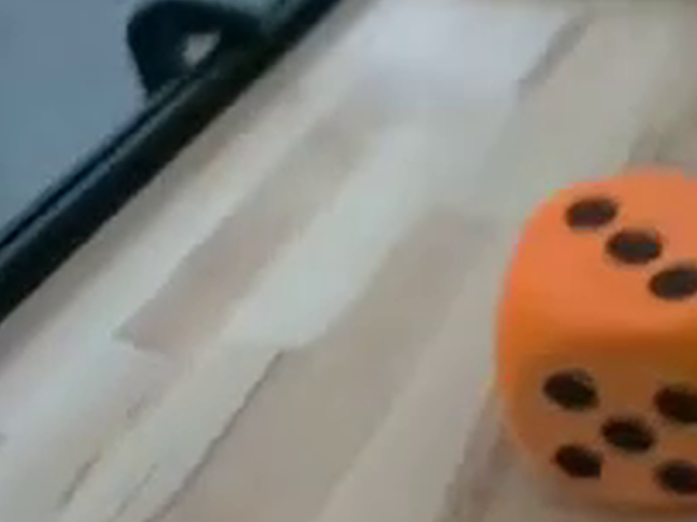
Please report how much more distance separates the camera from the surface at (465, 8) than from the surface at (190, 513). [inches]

9.7 inches.

